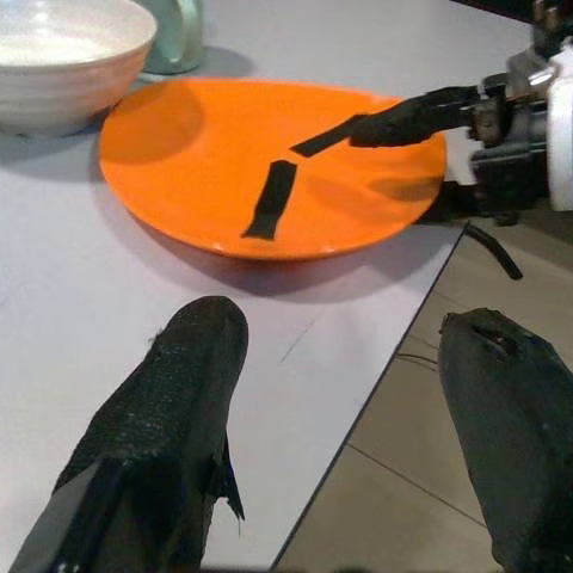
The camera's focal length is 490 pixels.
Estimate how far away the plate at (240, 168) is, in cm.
28.3
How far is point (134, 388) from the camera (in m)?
0.067
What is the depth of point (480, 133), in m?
0.236
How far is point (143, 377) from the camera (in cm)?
6.9
